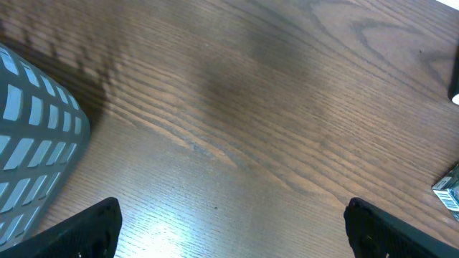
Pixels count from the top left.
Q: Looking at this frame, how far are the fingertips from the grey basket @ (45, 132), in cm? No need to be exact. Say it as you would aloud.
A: Eighteen centimetres
